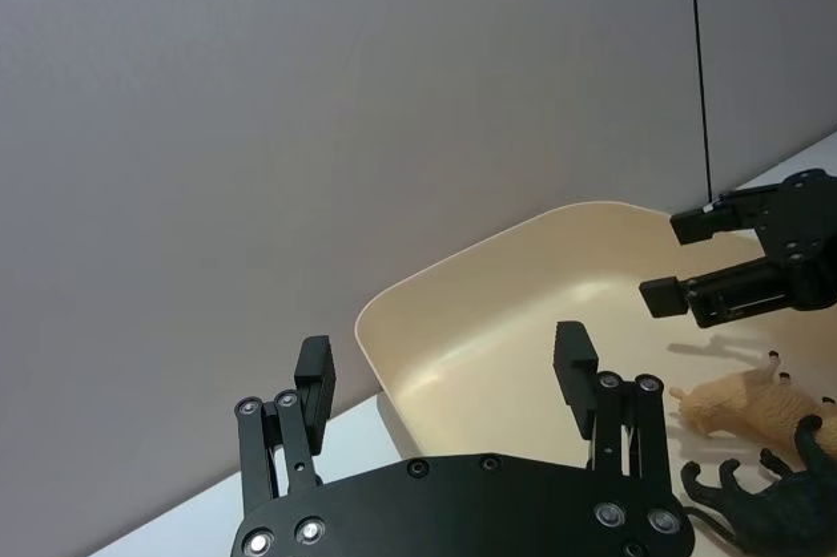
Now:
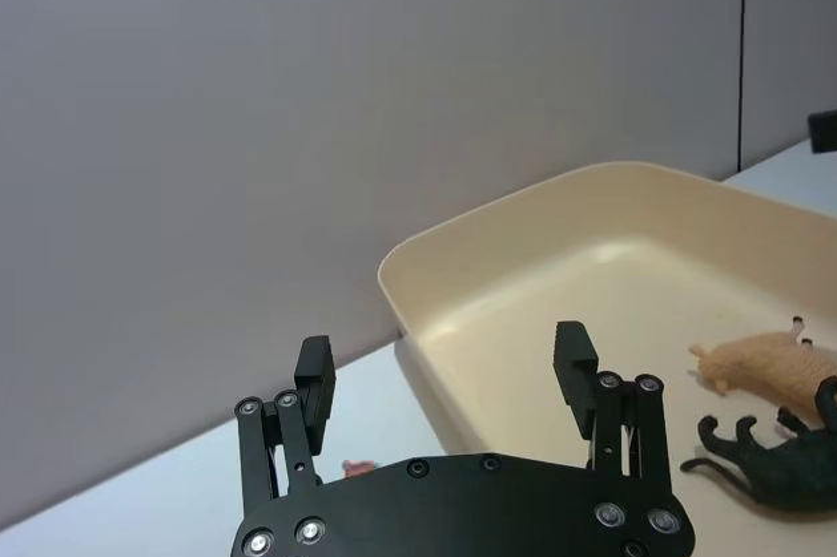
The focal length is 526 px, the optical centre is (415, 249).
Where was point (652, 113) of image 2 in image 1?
[621, 153]
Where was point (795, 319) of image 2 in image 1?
[771, 354]
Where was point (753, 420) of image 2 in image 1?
[736, 463]
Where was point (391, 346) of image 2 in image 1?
[374, 399]
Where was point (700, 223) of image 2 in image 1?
[673, 262]
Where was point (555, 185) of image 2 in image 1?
[530, 228]
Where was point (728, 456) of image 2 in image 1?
[713, 504]
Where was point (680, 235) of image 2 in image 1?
[655, 274]
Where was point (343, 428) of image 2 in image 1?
hidden
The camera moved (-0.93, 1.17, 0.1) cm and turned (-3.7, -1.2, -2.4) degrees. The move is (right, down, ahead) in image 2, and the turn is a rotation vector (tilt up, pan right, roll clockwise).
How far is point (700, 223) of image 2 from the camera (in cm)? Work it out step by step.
Match in image 1: (673, 262)
Lens distortion: small
With the camera's turn undone = (673, 262) rotated by (3.7, 1.2, 2.4) degrees = (687, 239)
Disparity in y = 239 - 223 = 16 px
Pixels from centre = 239 - 249 = -10 px
Depth = (focal length × move down - pixels from centre × move ahead) / disparity = (526 × 1.17 - (-10) × 0.1) / 16 = (615.42 - (-1)) / 16 = 616.42 / 16 = 38.5 cm
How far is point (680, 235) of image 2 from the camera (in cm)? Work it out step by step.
Match in image 1: (655, 274)
Lens distortion: small
With the camera's turn undone = (655, 274) rotated by (3.7, 1.2, 2.4) degrees = (667, 250)
Disparity in y = 250 - 235 = 15 px
Pixels from centre = 250 - 249 = 1 px
Depth = (focal length × move down - pixels from centre × move ahead) / disparity = (526 × 1.17 - 1 × 0.1) / 15 = (615.42 - 0.1) / 15 = 615.32 / 15 = 41.0 cm
